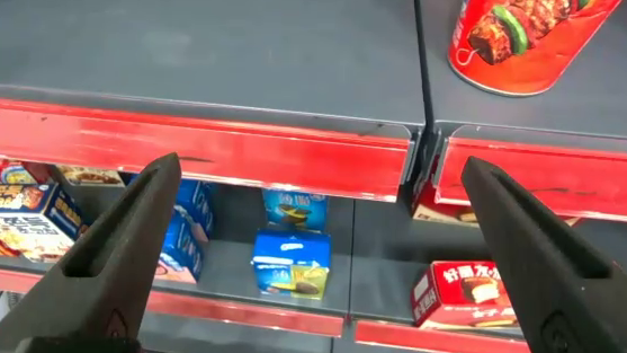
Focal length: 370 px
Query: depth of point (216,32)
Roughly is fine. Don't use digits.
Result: Twenty-four centimetres.
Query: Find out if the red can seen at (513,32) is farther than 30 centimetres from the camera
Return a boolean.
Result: False
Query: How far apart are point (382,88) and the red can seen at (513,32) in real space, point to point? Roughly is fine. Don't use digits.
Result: Seven centimetres.
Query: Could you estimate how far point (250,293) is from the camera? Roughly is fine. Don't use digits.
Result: Fifty centimetres.
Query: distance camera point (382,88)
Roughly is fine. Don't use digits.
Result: Twenty-two centimetres.
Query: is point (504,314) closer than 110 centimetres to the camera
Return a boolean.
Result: True
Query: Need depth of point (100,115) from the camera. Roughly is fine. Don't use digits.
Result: Twenty-one centimetres.
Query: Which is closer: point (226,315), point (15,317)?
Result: Point (15,317).
